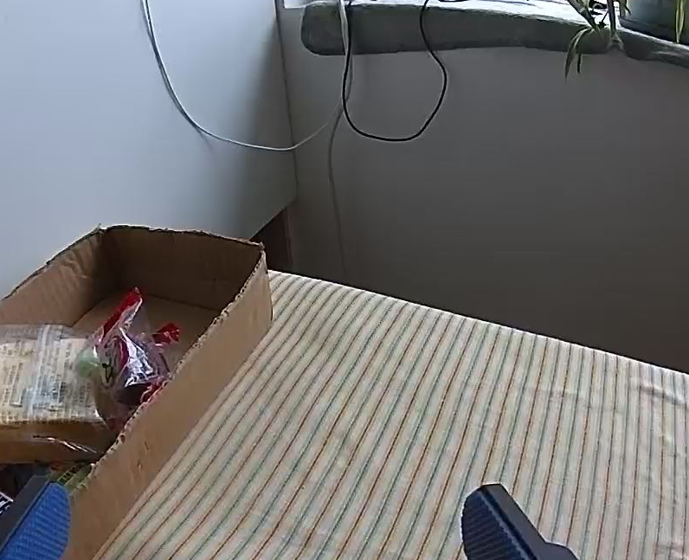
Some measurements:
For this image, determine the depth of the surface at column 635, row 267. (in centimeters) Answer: Around 68.5 cm.
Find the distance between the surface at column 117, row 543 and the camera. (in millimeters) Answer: Around 240 mm.
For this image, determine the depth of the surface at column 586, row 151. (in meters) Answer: Around 0.647 m.
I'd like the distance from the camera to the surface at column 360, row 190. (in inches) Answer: Around 32.1 in.
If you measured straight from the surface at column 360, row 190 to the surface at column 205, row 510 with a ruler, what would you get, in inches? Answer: Around 24.3 in.
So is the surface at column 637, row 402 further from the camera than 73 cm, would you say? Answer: Nope.
